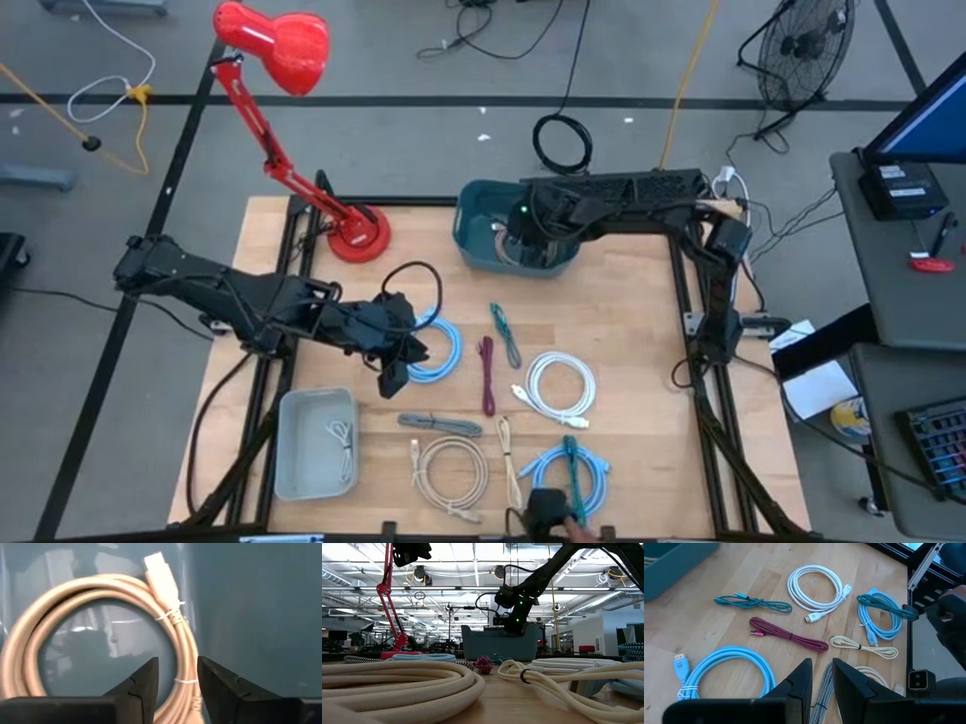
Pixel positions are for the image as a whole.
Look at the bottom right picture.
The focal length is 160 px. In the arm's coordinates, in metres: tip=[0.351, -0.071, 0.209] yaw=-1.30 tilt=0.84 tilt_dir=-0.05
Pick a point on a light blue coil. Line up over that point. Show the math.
Light blue coil: pixel (726, 668)
Spot straight below the gripper: (773, 692)
Error right in the image ≈ -0.084 m
Error up in the image ≈ 0.038 m
Image right, in the arm's axes = (cos(yaw), sin(yaw)) = (cos(-1.30), sin(-1.30)) = (0.267, -0.964)
Image up, in the arm's axes = (-sin(yaw), cos(yaw)) = (0.964, 0.267)
Move = error right × image right + error up × image up = -0.084 × (0.267, -0.964) + 0.038 × (0.964, 0.267) = (0.014, 0.091) m
Target = tip + move = (0.351, -0.071) + (0.014, 0.091) = (0.365, 0.020) m
Length of the move = √(0.014² + 0.091²) = 0.092 m
Lined up to begin with (within 0.02 m)? 0.092 ≥ 0.02, so no
